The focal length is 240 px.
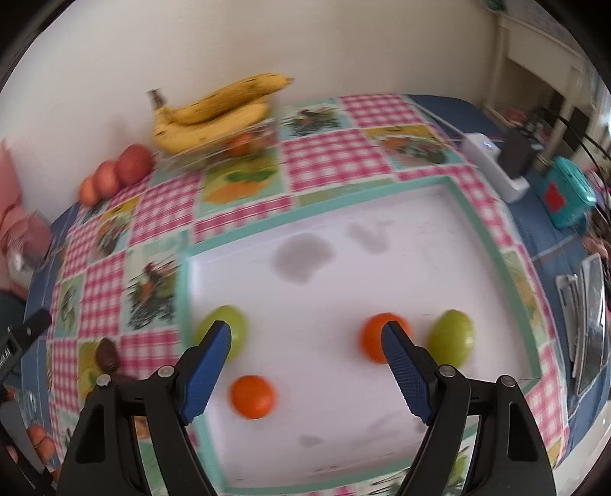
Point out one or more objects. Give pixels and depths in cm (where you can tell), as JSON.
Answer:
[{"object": "teal box", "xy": [565, 194]}, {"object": "bananas", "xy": [214, 114], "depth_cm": 27.5}]

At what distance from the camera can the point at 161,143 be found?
0.830 feet

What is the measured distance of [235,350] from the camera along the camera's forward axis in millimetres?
169

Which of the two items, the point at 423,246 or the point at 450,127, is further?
the point at 450,127

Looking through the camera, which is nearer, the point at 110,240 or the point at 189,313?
the point at 189,313

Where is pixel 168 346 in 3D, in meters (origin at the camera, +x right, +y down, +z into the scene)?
(-0.141, 0.088, 0.203)

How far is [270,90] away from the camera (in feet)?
0.864

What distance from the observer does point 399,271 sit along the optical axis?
201 mm

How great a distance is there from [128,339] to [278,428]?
0.663 ft

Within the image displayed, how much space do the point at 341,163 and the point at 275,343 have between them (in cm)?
21.6

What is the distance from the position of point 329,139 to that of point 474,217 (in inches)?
8.81

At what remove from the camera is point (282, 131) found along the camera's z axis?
0.335m

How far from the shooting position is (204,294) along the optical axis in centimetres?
22.0

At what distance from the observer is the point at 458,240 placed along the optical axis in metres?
0.203

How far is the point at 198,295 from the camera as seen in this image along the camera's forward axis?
0.218 m

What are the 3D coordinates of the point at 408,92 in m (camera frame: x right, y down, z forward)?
(0.217, -0.356, 0.361)

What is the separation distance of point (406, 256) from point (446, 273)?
0.043m

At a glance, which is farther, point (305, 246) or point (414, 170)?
point (414, 170)
